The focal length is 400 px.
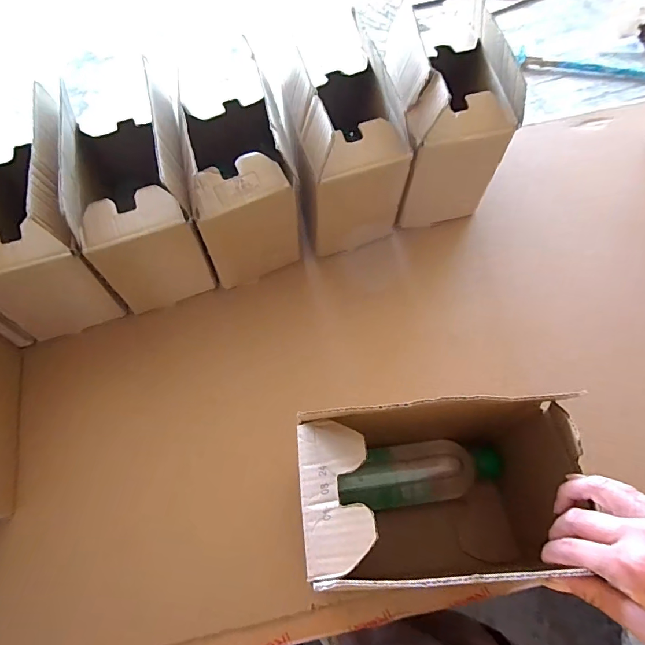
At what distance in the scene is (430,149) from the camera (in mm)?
539

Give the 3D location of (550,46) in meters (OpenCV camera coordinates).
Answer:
(1.138, -1.385, 2.156)

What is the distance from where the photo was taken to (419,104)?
532mm

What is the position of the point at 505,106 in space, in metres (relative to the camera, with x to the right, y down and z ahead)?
(0.235, -0.279, 0.549)

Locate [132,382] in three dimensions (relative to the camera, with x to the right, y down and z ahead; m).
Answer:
(-0.289, 0.091, 0.589)

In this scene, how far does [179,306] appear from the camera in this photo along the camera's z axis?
616mm

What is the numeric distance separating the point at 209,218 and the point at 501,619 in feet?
4.010

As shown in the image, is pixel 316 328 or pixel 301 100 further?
pixel 316 328

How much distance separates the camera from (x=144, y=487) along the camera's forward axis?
0.566 meters

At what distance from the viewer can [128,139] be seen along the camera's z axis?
655 millimetres

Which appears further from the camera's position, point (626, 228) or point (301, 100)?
point (626, 228)

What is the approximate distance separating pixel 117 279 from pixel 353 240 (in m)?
0.352

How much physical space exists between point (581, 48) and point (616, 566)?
2613 mm

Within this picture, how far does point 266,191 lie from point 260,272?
0.149 metres

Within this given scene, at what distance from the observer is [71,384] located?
55.4 centimetres

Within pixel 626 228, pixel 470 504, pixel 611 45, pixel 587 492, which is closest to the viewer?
pixel 587 492

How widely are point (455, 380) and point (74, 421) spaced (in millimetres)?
557

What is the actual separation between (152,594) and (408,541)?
0.358 m

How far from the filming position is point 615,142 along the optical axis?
743 mm

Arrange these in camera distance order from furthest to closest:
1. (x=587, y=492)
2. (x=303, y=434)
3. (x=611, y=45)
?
(x=611, y=45)
(x=303, y=434)
(x=587, y=492)

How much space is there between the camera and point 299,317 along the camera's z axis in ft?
2.158

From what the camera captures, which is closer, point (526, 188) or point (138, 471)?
point (138, 471)

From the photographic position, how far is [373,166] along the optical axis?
52.1cm
